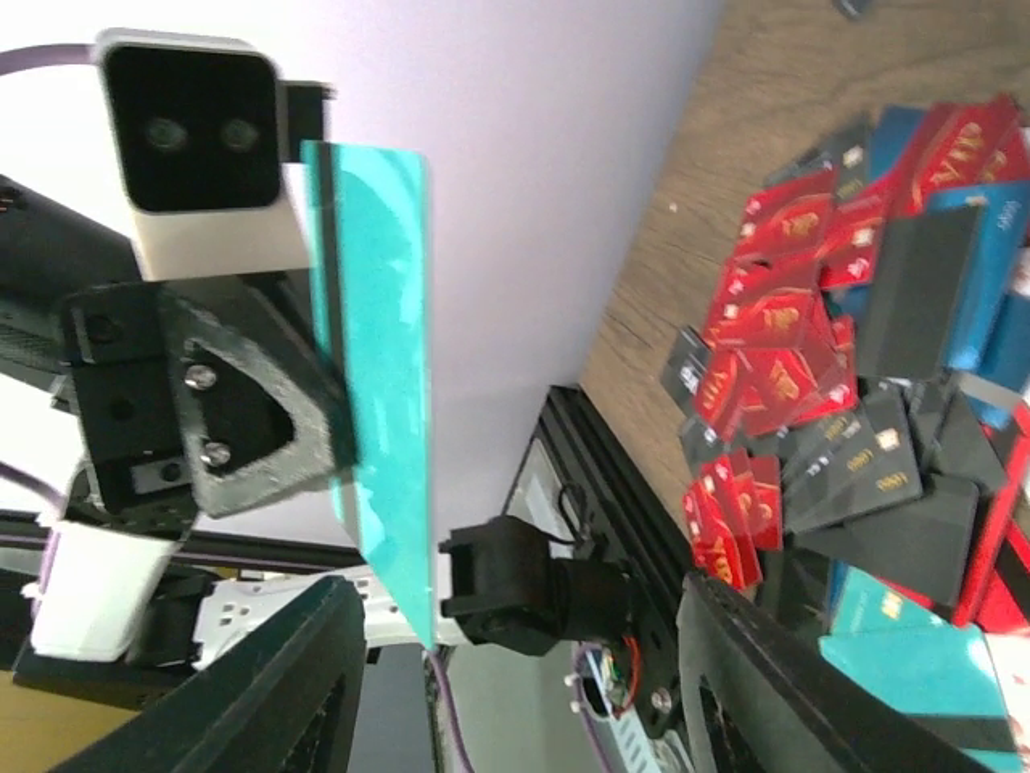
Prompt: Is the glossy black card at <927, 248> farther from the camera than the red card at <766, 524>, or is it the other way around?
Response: The red card.

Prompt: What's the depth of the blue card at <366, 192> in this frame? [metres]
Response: 0.10 m.

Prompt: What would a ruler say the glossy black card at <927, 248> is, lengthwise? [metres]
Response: 0.08 m.

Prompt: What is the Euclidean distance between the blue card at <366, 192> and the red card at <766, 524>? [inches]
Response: 13 in.

